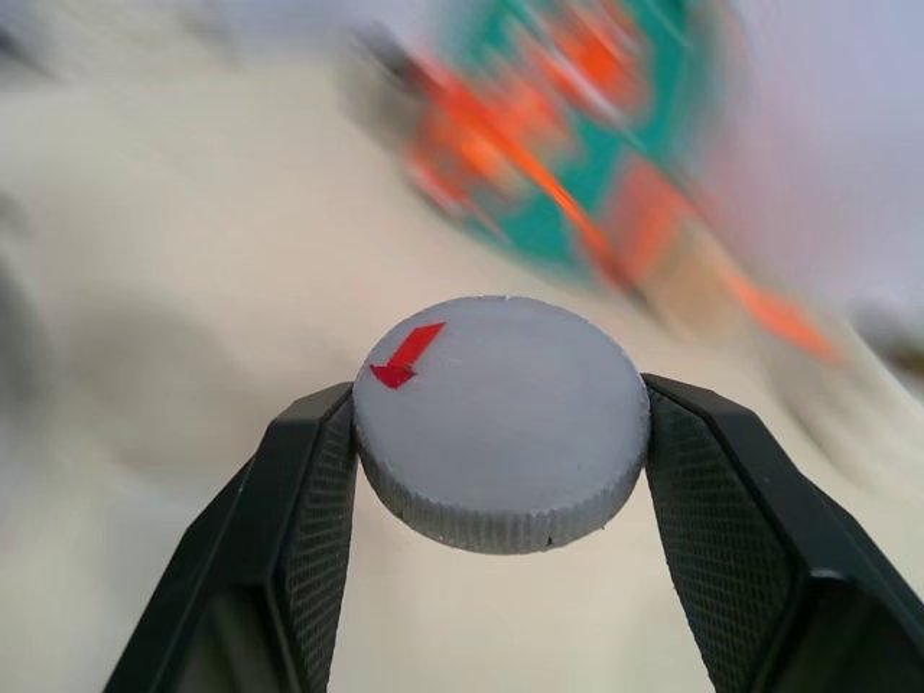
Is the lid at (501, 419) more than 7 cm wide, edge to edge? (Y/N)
N
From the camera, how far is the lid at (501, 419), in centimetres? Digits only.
8.9
